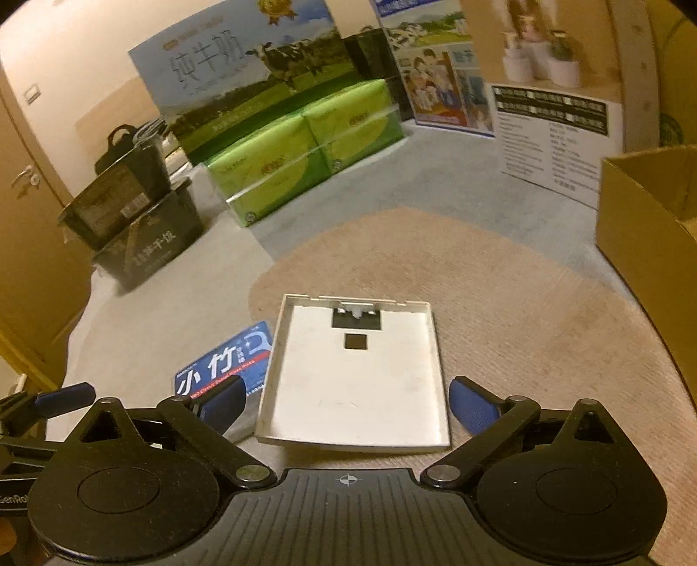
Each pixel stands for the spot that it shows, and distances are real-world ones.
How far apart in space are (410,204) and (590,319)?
0.190 meters

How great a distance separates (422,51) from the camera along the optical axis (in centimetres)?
32.5

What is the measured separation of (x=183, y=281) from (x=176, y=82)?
25.8 cm

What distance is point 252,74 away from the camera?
337 mm

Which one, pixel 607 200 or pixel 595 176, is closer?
pixel 607 200

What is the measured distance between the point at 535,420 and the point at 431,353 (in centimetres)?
8.9

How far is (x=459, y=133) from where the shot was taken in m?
0.374

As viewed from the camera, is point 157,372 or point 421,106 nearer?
point 157,372

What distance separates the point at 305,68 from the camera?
361mm

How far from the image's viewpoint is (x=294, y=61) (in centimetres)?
34.9

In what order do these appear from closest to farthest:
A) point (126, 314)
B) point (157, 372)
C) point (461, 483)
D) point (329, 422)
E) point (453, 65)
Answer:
1. point (461, 483)
2. point (329, 422)
3. point (157, 372)
4. point (453, 65)
5. point (126, 314)

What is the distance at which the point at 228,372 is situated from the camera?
0.571 feet

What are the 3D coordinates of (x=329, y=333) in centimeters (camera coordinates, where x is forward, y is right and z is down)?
(17.8, -0.9, 1.7)

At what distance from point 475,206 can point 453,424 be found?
18.7 centimetres

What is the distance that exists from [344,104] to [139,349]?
0.375 metres

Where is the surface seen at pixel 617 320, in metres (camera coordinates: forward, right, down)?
(0.136, 0.151, 0.010)

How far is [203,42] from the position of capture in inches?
11.14

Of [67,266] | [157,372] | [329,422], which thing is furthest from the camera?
[67,266]

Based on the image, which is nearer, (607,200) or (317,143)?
(607,200)

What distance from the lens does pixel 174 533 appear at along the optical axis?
37 mm

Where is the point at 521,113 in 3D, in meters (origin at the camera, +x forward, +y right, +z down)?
(0.207, 0.143, -0.154)

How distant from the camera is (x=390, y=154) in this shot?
0.390 metres

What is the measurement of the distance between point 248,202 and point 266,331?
0.234 m
